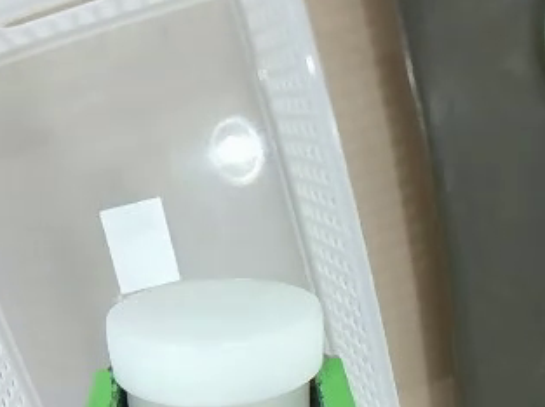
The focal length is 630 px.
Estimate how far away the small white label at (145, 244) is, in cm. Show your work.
Actual span ≈ 3.4 cm
Opposite edges: (110, 253), (169, 238)
Apparent span = √((169 − 110)² + (253 − 238)²) = 61 px
Depth = focal length × actual span ÷ apparent span = 630 × 3.4 ÷ 61 = 35.1 cm
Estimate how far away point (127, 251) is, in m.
0.355
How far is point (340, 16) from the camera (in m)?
0.341
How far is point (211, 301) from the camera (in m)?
0.150
